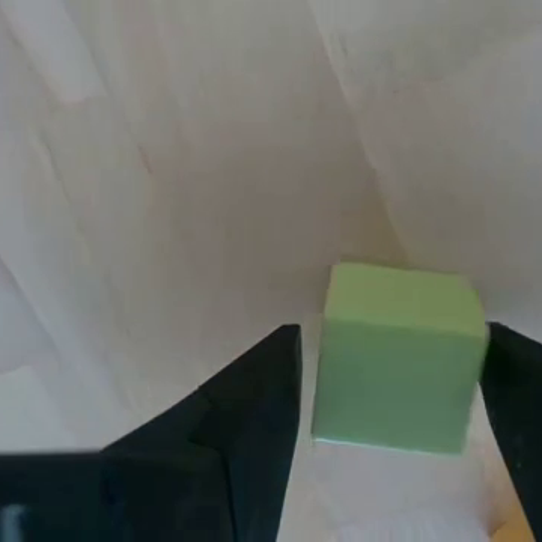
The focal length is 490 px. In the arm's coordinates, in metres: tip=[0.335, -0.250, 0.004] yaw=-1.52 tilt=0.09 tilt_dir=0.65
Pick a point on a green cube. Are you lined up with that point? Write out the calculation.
Green cube: at (401, 357)
Spot straight below the gripper: (383, 353)
Error right in the picture ≈ 0.002 m
Error up in the picture ≈ 0.007 m
Picture right, in the arm's axes = (cos(yaw), sin(yaw)) = (cos(-1.52), sin(-1.52)) = (0.051, -0.999)
Picture up, in the arm's axes = (-sin(yaw), cos(yaw)) = (0.999, 0.051)
Move = error right * picture right + error up * picture up = 0.002 * (0.051, -0.999) + 0.007 * (0.999, 0.051) = (0.007, -0.002) m
Target = tip + move = (0.335, -0.250) + (0.007, -0.002) = (0.342, -0.252) m
Length of the move = sqrt(0.007^2 + (-0.002)^2) = 0.007 m
Lined up (within 0.02 m)? 0.007 < 0.02, so yes
